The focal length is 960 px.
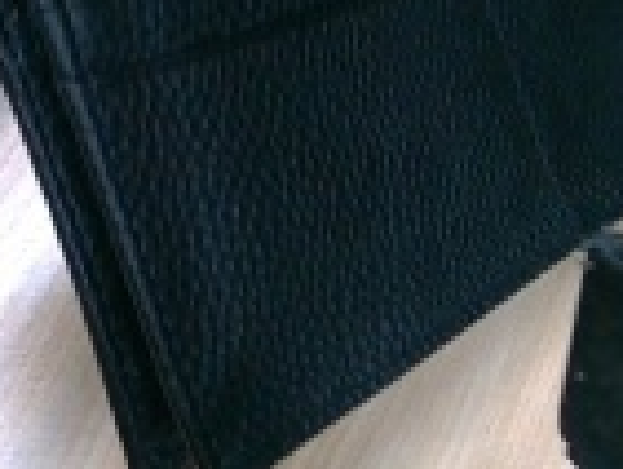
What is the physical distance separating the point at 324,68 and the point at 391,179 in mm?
21

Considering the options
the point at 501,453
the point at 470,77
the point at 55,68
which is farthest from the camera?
the point at 501,453

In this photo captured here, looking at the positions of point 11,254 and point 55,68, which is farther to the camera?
point 11,254

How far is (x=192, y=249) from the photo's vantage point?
125 mm

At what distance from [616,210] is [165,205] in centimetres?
10.7

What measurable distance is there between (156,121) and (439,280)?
59mm

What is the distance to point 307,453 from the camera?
192 millimetres

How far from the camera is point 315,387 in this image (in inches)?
5.41

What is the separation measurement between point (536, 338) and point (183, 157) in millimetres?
114

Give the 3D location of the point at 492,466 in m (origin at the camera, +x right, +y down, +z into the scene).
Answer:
(0.034, 0.045, 0.201)

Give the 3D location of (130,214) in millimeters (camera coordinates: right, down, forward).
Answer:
(-23, -2, 119)

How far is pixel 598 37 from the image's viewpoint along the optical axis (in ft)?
0.67

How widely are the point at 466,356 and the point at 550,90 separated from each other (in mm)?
56

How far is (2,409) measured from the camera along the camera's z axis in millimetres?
179

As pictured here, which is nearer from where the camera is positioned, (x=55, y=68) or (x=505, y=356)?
(x=55, y=68)

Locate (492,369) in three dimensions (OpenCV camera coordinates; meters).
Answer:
(0.035, 0.027, 0.210)

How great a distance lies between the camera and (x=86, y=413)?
18.3cm

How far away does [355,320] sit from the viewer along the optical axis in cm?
14.6

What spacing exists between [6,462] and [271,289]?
7.5 centimetres

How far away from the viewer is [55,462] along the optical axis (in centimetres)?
17.8

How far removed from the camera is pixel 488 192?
0.567 ft

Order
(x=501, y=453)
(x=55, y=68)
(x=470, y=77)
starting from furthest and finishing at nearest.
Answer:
(x=501, y=453), (x=470, y=77), (x=55, y=68)
